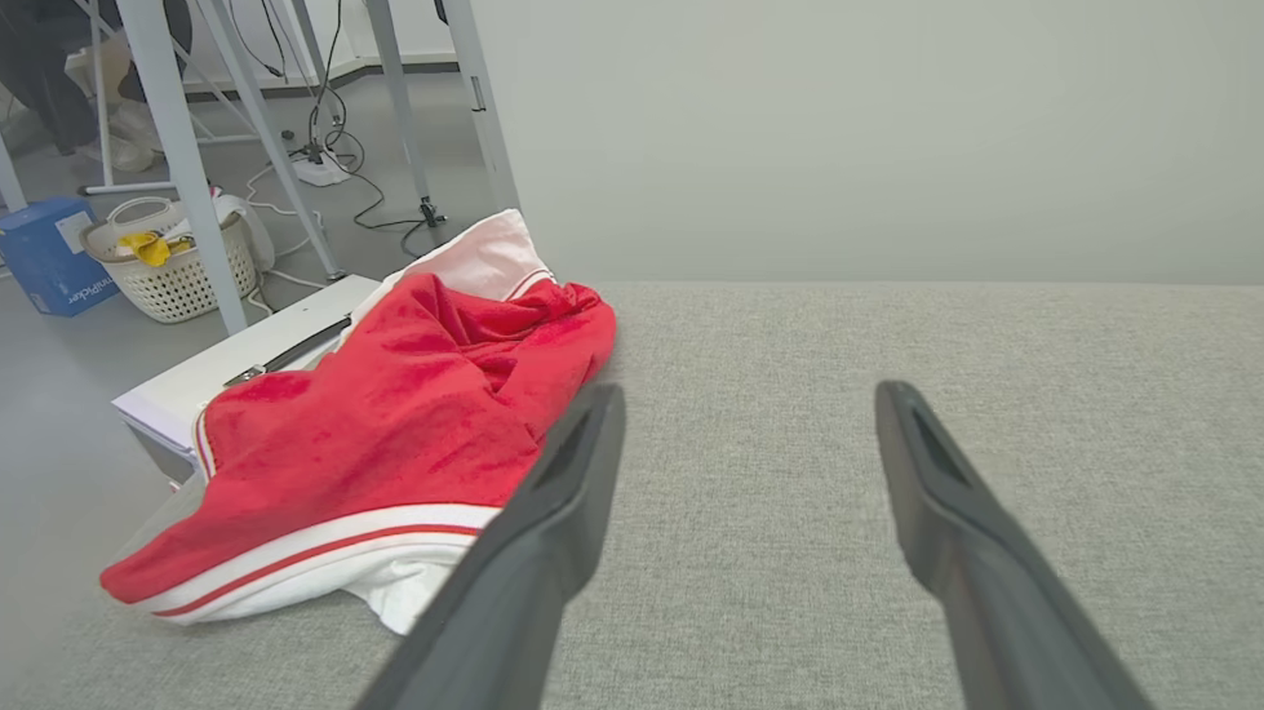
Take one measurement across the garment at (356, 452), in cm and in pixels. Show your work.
Physical size ≈ 23.5 cm
Opposite edges: (231, 617), (526, 230)
Size in pixels = √((526 - 231)² + (617 - 230)²) = 487 px
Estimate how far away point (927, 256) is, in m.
0.625
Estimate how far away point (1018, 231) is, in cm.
59.5
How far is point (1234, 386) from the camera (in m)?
0.317
